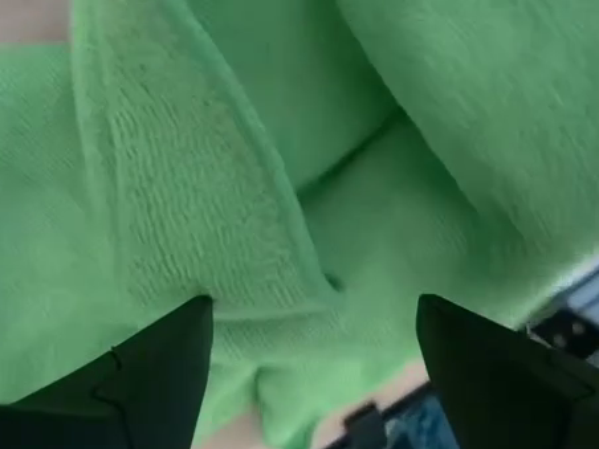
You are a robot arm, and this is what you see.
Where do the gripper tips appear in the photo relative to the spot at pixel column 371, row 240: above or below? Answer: In the photo, the gripper tips are below the spot at pixel column 371, row 240.
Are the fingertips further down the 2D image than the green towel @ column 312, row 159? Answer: Yes.
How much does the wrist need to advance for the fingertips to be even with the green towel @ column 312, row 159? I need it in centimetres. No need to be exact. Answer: 6 cm forward.
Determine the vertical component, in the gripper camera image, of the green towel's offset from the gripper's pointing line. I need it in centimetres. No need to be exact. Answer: Should be 3 cm up.
